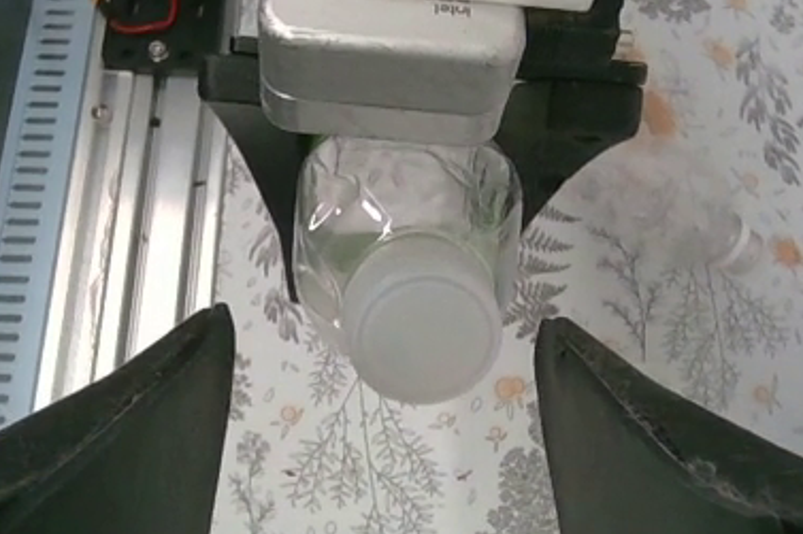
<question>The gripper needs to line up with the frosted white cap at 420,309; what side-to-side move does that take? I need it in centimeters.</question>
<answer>right by 0.7 centimeters</answer>
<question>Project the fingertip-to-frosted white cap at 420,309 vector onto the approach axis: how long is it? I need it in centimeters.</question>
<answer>~1.3 centimeters</answer>
